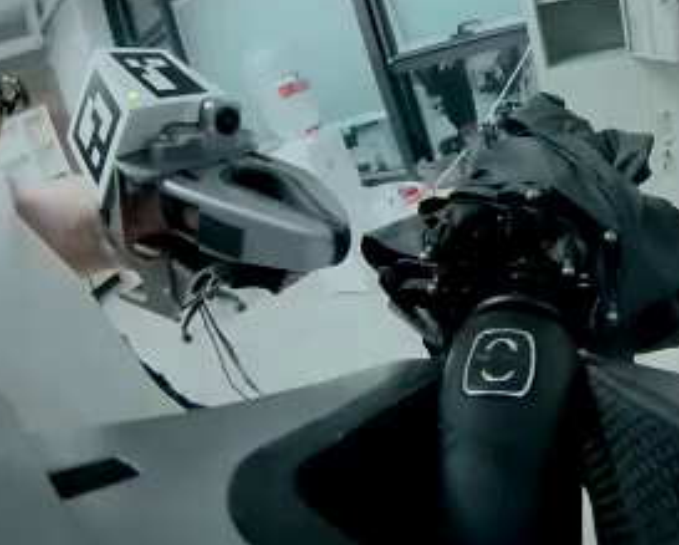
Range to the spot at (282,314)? ~2.40 metres
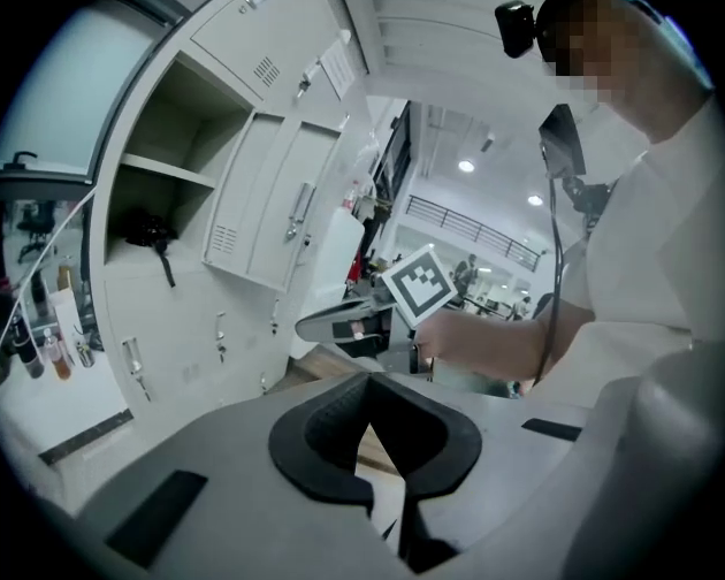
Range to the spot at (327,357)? ~1.34 metres
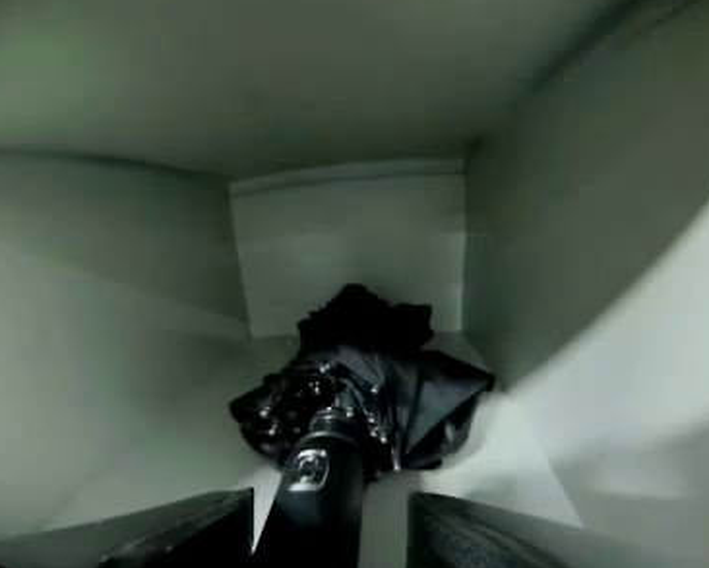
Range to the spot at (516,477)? ~0.12 metres
